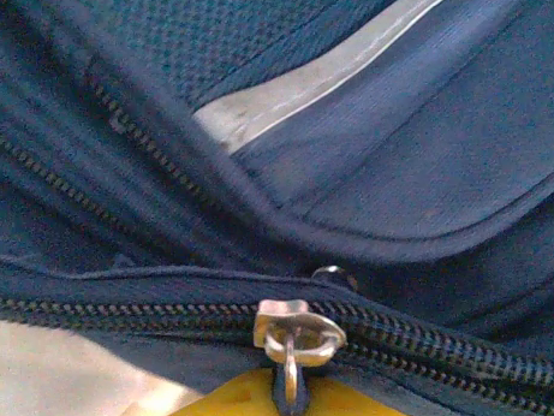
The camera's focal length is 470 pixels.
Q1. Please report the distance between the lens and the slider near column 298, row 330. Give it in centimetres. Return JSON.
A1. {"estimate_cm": 7.2}

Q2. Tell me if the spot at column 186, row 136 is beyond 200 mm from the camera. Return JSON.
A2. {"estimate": false}

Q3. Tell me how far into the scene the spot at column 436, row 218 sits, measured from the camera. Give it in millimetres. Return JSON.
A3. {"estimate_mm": 90}

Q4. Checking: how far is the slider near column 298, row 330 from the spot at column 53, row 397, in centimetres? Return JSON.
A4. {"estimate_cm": 9.0}

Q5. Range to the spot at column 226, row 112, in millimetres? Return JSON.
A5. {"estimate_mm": 87}

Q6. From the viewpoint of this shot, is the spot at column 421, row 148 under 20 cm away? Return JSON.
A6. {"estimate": true}

